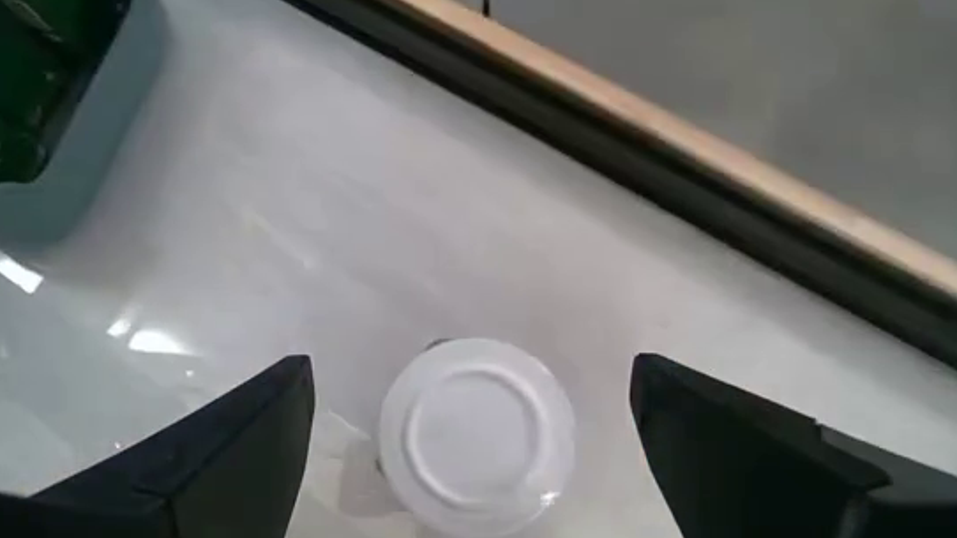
I'd like to know the width of the white lid.
43 millimeters
Camera distance of the white lid?
128 millimeters
